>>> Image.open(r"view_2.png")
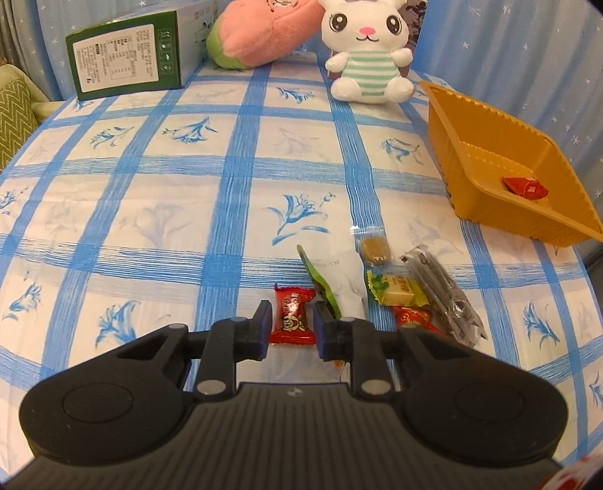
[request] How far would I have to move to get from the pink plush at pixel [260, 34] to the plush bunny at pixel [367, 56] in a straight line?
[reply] about 16.1 centimetres
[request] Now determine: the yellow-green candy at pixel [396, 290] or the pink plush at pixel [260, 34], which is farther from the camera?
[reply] the pink plush
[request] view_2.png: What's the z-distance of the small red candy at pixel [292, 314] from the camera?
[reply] about 16.9 centimetres
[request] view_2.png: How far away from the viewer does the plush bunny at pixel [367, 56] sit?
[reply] about 31.1 centimetres
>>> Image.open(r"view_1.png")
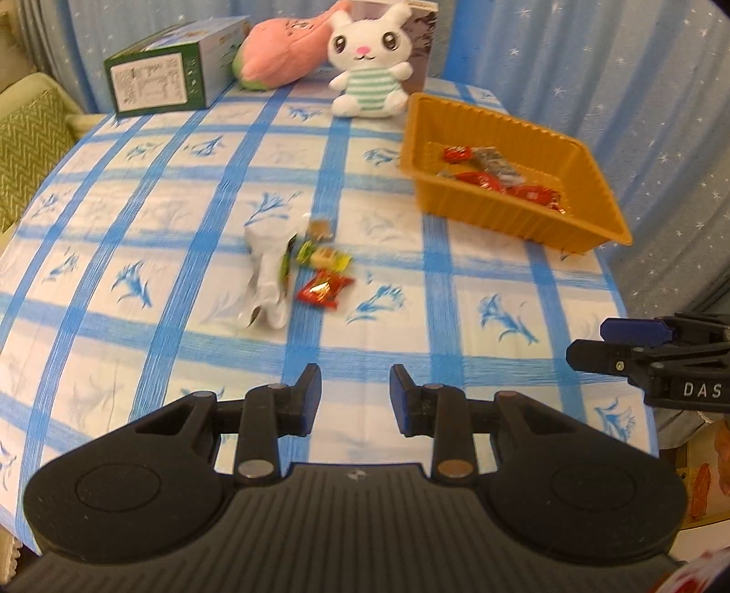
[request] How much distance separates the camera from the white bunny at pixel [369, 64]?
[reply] about 41.0 centimetres
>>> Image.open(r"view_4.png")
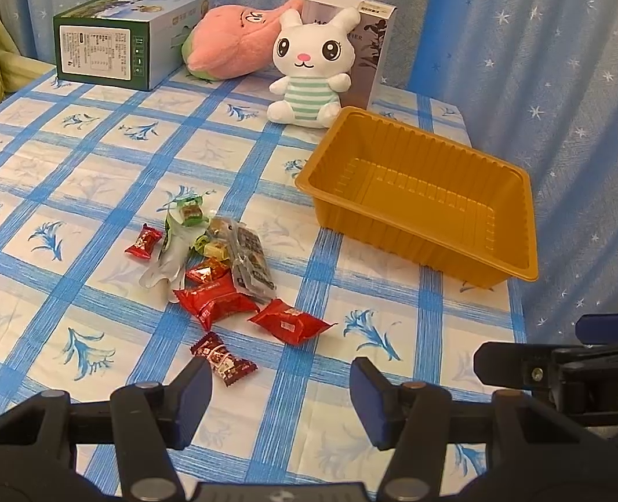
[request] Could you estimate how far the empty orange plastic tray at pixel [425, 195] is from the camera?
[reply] about 57.6 centimetres
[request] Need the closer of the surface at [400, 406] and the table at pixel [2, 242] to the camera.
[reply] the surface at [400, 406]
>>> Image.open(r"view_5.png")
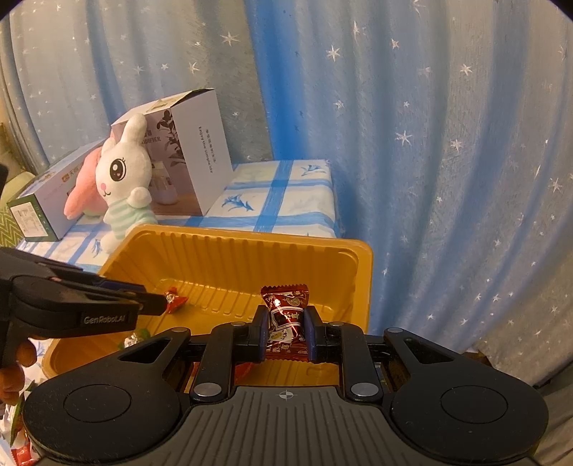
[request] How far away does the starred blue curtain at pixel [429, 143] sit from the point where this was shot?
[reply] about 40.3 centimetres
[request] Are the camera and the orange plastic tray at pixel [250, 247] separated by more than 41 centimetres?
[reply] no
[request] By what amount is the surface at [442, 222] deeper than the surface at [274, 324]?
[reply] about 31.9 centimetres
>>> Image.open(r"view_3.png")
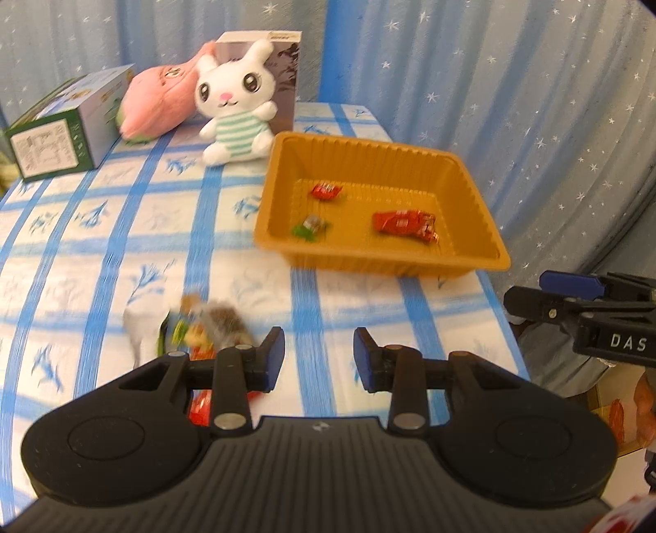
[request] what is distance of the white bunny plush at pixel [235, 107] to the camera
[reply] about 38.9 centimetres
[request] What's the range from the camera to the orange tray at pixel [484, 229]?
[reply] about 33.5 centimetres
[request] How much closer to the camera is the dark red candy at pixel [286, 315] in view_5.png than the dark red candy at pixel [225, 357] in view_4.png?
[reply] 20.8 centimetres
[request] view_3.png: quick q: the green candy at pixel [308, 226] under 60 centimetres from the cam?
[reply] yes
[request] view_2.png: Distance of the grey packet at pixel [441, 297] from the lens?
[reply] about 16.8 centimetres
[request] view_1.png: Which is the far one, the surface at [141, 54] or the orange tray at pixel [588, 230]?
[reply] the surface at [141, 54]
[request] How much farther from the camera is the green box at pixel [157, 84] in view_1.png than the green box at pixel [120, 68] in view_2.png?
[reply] 11.9 centimetres
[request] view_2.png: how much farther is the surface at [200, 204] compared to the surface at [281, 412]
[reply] about 17.8 centimetres
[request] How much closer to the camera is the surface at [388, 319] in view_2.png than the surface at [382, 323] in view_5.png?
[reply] 61.2 centimetres
